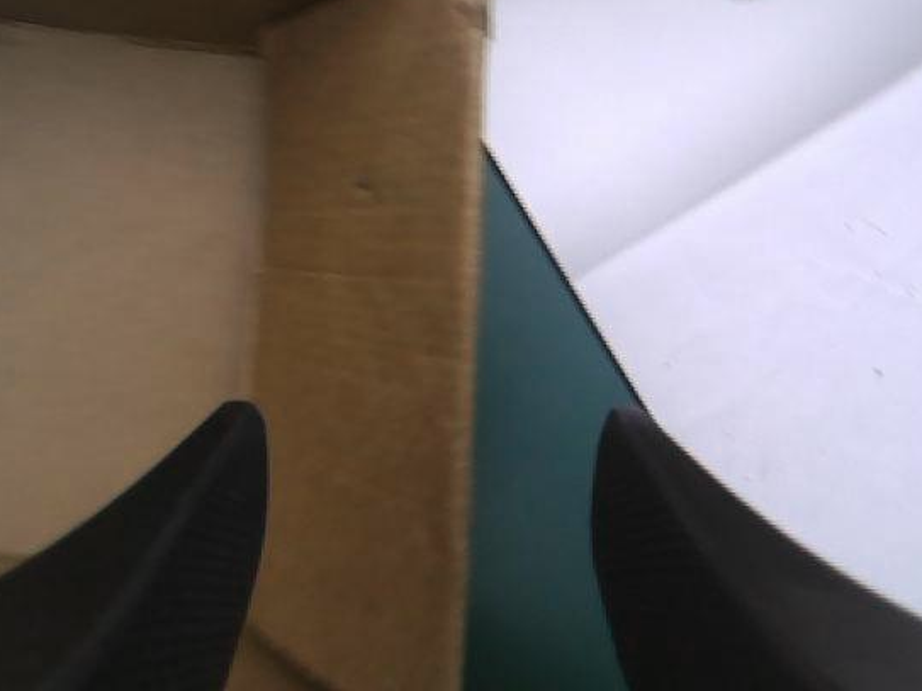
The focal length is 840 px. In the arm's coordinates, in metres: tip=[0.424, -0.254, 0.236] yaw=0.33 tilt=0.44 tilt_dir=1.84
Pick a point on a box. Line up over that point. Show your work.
Box: pixel (179, 104)
Where the gripper would land: (415, 405)
Offset right in the picture ≈ -0.080 m
Offset up in the picture ≈ 0.091 m
Picture right, in the arm's axes = (cos(yaw), sin(yaw)) = (cos(0.33), sin(0.33)) = (0.946, 0.324)
Picture up, in the arm's axes = (-sin(yaw), cos(yaw)) = (-0.324, 0.946)
Move = offset right × picture right + offset up × picture up = -0.080 × (0.946, 0.324) + 0.091 × (-0.324, 0.946) = (-0.105, 0.060) m
New position = tip + move = (0.424, -0.254) + (-0.105, 0.060) = (0.319, -0.194) m
Length of the move = √((-0.105)² + 0.060²) = 0.121 m
Lined up before the move (within 0.02 m)? 0.121 ≥ 0.02, so no
